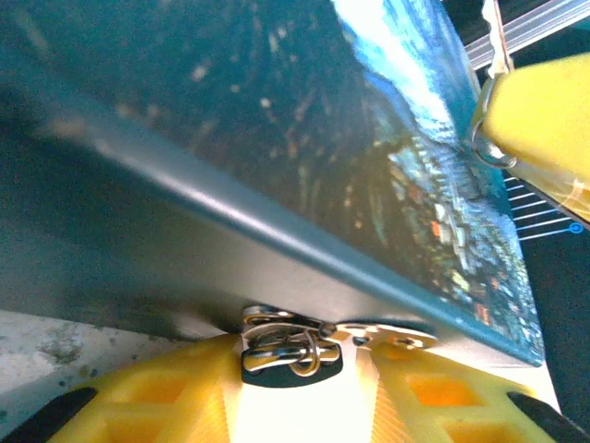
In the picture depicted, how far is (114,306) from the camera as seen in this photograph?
6.7 centimetres

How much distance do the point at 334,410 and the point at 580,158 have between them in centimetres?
11.7

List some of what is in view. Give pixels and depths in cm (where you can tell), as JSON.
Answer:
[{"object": "hasp", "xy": [396, 337], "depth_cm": 7.1}, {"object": "small dark metal padlock", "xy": [290, 356], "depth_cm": 7.7}, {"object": "blue starry-night tin", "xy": [277, 138]}]

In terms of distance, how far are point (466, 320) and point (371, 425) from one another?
3.0 centimetres

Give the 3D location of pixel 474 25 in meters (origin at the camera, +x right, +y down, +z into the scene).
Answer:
(0.322, -0.350, 0.636)

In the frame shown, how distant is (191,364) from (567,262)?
69.8 cm

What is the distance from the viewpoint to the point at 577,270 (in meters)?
0.576

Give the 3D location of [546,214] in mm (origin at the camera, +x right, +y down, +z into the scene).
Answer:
(432, -11, 611)

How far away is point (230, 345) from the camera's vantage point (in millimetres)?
81

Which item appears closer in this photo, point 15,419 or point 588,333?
point 15,419

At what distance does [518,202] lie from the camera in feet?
2.100

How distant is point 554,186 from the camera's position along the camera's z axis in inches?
3.72

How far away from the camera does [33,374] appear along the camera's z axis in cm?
7.1

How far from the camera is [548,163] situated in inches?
3.19

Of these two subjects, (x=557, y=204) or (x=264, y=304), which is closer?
(x=264, y=304)

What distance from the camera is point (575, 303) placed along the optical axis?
0.574 metres

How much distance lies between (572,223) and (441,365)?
0.671 m

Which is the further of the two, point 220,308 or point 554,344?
point 554,344
